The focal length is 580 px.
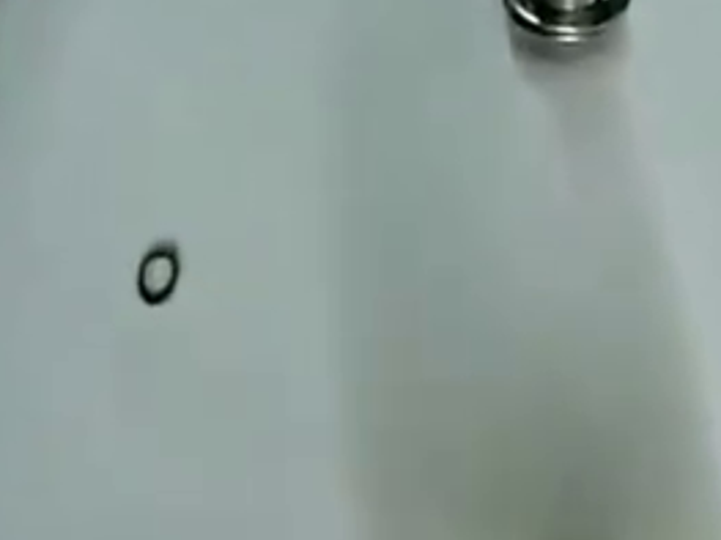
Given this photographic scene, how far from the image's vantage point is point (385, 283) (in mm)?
153

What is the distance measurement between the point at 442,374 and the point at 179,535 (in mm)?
93

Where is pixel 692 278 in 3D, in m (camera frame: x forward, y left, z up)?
(0.127, -0.081, -0.001)

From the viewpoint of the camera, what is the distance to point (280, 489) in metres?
0.148

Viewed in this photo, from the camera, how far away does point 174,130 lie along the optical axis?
0.196 m

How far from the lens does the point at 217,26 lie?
0.206 metres

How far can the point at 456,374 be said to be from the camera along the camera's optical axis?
14.0 centimetres

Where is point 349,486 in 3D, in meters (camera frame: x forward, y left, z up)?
(0.141, 0.005, -0.054)

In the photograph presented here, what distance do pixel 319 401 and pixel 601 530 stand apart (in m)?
0.078

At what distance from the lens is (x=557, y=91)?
153mm

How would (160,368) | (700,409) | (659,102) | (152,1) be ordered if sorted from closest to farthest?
1. (700,409)
2. (659,102)
3. (160,368)
4. (152,1)

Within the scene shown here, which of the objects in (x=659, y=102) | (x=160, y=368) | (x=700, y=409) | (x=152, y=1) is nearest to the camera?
(x=700, y=409)

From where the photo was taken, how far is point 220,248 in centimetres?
17.4

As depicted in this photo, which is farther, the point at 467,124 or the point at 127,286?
the point at 127,286

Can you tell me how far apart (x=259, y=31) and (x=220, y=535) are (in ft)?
0.531

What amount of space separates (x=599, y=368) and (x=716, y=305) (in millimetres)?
34

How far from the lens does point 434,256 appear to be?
150 mm

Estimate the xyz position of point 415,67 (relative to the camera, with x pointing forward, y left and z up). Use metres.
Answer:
(0.170, -0.013, 0.061)

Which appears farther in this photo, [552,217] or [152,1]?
[152,1]

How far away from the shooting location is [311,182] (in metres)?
0.169

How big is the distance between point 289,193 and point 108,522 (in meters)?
0.117

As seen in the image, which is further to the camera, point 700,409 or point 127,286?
point 127,286

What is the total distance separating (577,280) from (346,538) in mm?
88
